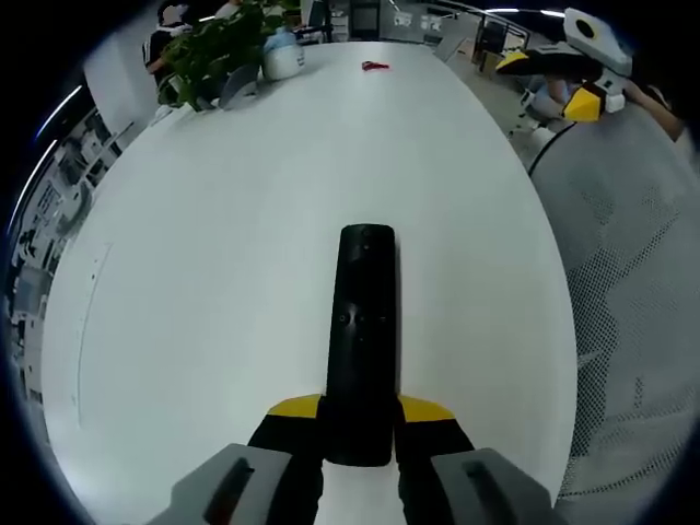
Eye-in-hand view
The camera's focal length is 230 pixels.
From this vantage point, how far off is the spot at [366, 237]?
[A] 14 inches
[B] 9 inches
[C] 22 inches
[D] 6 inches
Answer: [D]
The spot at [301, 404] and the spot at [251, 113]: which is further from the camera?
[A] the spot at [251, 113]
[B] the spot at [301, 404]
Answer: [A]
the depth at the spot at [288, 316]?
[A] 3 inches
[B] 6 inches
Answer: [B]
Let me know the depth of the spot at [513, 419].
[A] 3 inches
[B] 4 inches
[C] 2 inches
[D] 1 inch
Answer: [B]
